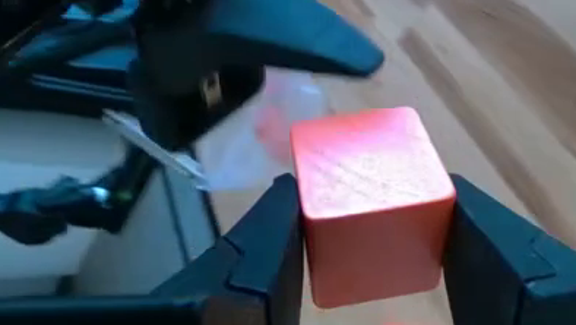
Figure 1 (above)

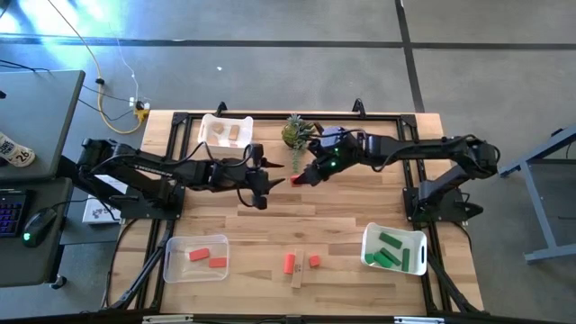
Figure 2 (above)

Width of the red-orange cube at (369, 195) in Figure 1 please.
approximately 28 millimeters
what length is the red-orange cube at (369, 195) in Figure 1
approximately 41 millimeters
